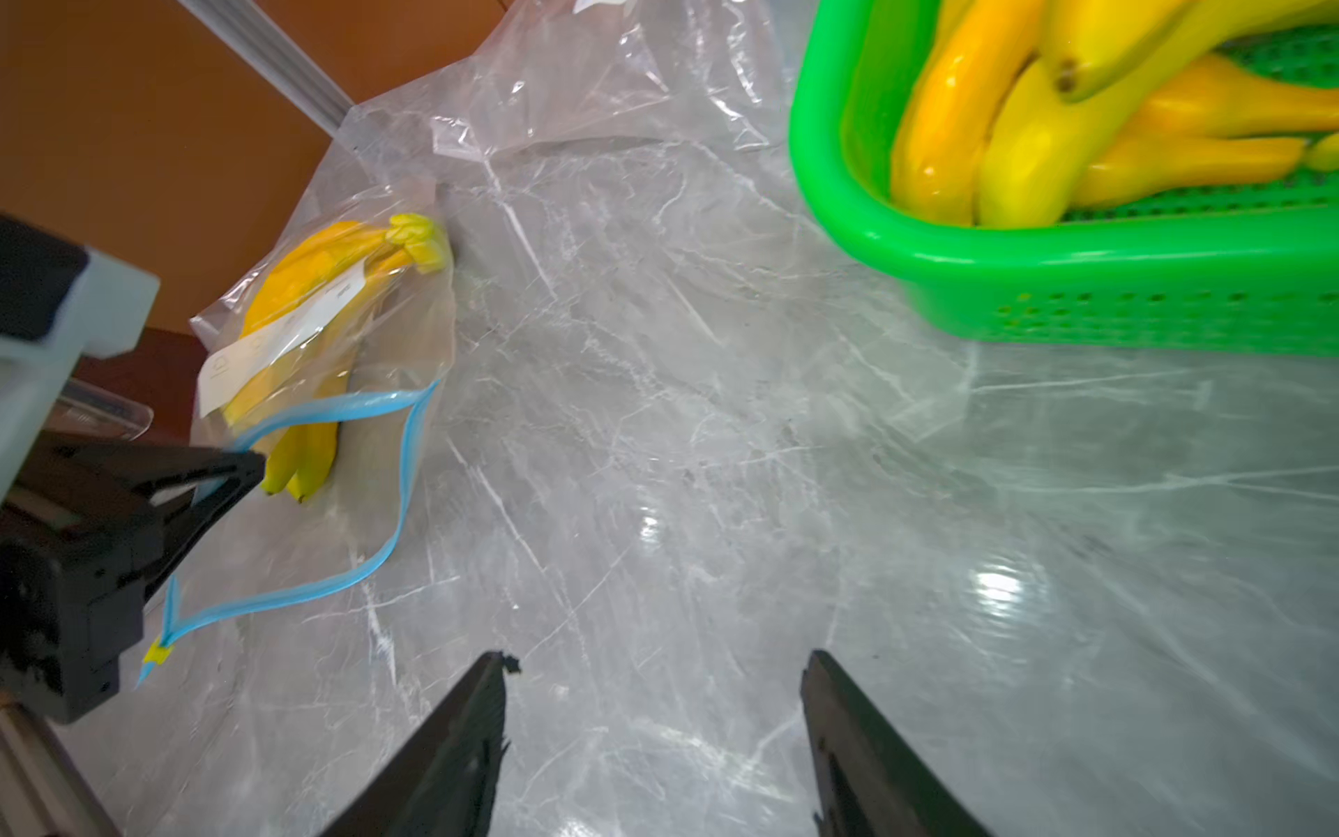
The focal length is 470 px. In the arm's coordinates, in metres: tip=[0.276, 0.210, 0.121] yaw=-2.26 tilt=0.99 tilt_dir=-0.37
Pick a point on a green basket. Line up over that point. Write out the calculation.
Green basket: at (1197, 268)
Where the gripper would land: (780, 667)
Gap right in the picture ≈ 0.113 m
Gap up in the picture ≈ 0.069 m
Picture right, in the arm's axes = (cos(yaw), sin(yaw)) = (cos(-2.26), sin(-2.26)) = (-0.636, -0.772)
Picture up, in the arm's axes = (-sin(yaw), cos(yaw)) = (0.772, -0.636)
Move = gap right × picture right + gap up × picture up = 0.113 × (-0.636, -0.772) + 0.069 × (0.772, -0.636) = (-0.019, -0.131) m
Target = tip + move = (0.276, 0.210) + (-0.019, -0.131) = (0.257, 0.079) m
Length of the move = √((-0.019)² + (-0.131)²) = 0.132 m
Lined up to begin with (within 0.02 m)? 0.132 ≥ 0.02, so no
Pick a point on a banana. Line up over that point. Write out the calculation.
Banana: at (969, 71)
Where the gripper would land: (780, 667)
Gap right in the picture ≈ 0.104 m
Gap up in the picture ≈ 0.183 m
Picture right, in the arm's axes = (cos(yaw), sin(yaw)) = (cos(-2.26), sin(-2.26)) = (-0.636, -0.772)
Picture up, in the arm's axes = (-sin(yaw), cos(yaw)) = (0.772, -0.636)
Move = gap right × picture right + gap up × picture up = 0.104 × (-0.636, -0.772) + 0.183 × (0.772, -0.636) = (0.075, -0.197) m
Target = tip + move = (0.276, 0.210) + (0.075, -0.197) = (0.351, 0.013) m
Length of the move = √(0.075² + (-0.197)²) = 0.211 m
Lined up to begin with (within 0.02 m)? 0.211 ≥ 0.02, so no
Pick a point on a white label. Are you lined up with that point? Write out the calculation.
White label: at (230, 367)
Where the gripper would land: (780, 667)
Gap right in the picture ≈ -0.355 m
Gap up in the picture ≈ 0.175 m
Picture right, in the arm's axes = (cos(yaw), sin(yaw)) = (cos(-2.26), sin(-2.26)) = (-0.636, -0.772)
Picture up, in the arm's axes = (-sin(yaw), cos(yaw)) = (0.772, -0.636)
Move = gap right × picture right + gap up × picture up = -0.355 × (-0.636, -0.772) + 0.175 × (0.772, -0.636) = (0.361, 0.163) m
Target = tip + move = (0.276, 0.210) + (0.361, 0.163) = (0.637, 0.373) m
Length of the move = √(0.361² + 0.163²) = 0.396 m
Lined up (within 0.02 m)? 0.396 ≥ 0.02, so no
